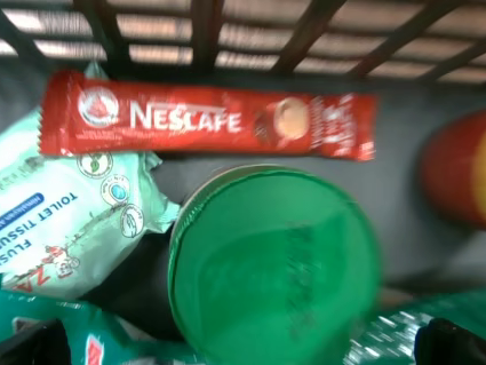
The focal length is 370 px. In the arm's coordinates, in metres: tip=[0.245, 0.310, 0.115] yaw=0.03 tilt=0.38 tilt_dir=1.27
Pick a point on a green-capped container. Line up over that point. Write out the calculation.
Green-capped container: at (275, 259)
Going straight down, the gripper lands at: (238, 313)
Gap right in the image: about 0.011 m
Gap up in the image: about 0.017 m
Image right, in the arm's axes = (cos(yaw), sin(yaw)) = (cos(0.03), sin(0.03)) = (1.000, 0.030)
Image up, in the arm's axes = (-sin(yaw), cos(yaw)) = (-0.030, 1.000)
Move = gap right * image right + gap up * image up = 0.011 * (1.000, 0.030) + 0.017 * (-0.030, 1.000) = (0.010, 0.017) m
New position = tip + move = (0.245, 0.310) + (0.010, 0.017) = (0.255, 0.327) m
Length of the move = sqrt(0.010^2 + 0.017^2) = 0.01972 m
Lined up to begin with (within 0.02 m)? 0.01972 < 0.02, so yes
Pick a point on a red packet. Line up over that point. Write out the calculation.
Red packet: at (104, 116)
Going straight down, the gripper lands at: (238, 313)
Gap right in the image: about -0.049 m
Gap up in the image: about 0.063 m
Image right, in the arm's axes = (cos(yaw), sin(yaw)) = (cos(0.03), sin(0.03)) = (1.000, 0.030)
Image up, in the arm's axes = (-sin(yaw), cos(yaw)) = (-0.030, 1.000)
Move = gap right * image right + gap up * image up = -0.049 * (1.000, 0.030) + 0.063 * (-0.030, 1.000) = (-0.051, 0.062) m
New position = tip + move = (0.245, 0.310) + (-0.051, 0.062) = (0.194, 0.372) m
Length of the move = sqrt((-0.051)^2 + 0.062^2) = 0.080 m
Lined up to begin with (within 0.02 m)? 0.080 >= 0.02, so no
